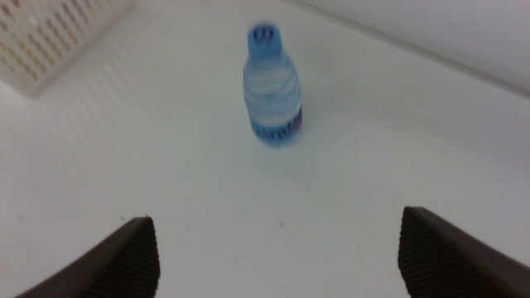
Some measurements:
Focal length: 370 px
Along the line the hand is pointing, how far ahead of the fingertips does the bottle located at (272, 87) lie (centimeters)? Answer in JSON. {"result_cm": 29.0}
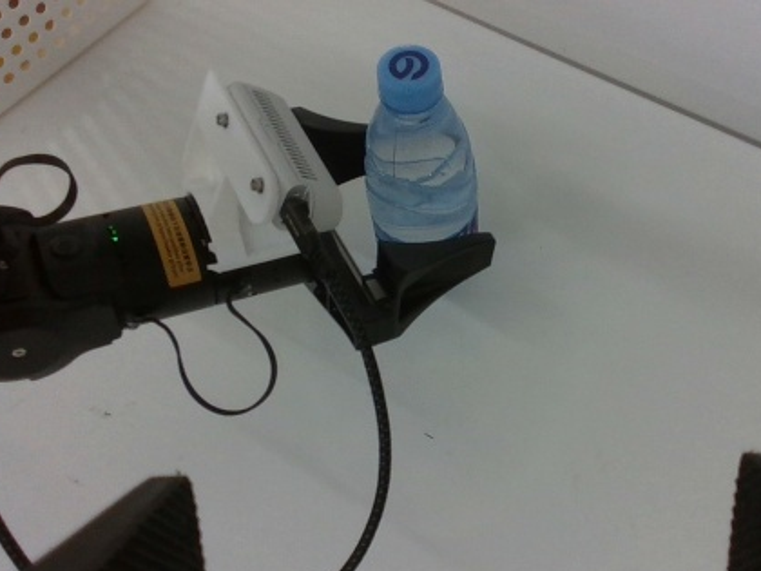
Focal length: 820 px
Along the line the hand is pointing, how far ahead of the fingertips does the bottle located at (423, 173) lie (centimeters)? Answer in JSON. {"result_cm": 34.9}
